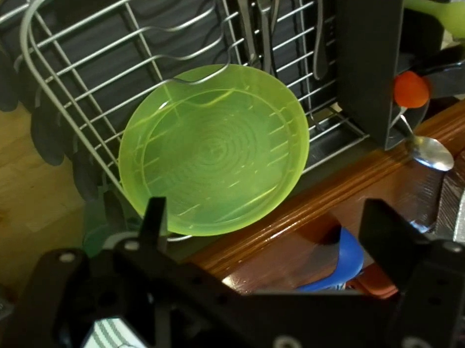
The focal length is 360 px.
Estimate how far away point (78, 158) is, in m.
0.340
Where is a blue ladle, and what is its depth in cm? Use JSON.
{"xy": [346, 257], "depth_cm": 49.2}
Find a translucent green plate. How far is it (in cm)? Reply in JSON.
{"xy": [216, 146], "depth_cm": 36.4}
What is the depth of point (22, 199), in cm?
46.9
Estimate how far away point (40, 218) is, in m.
0.501
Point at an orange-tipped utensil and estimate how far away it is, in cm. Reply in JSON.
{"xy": [411, 89], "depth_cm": 35.1}
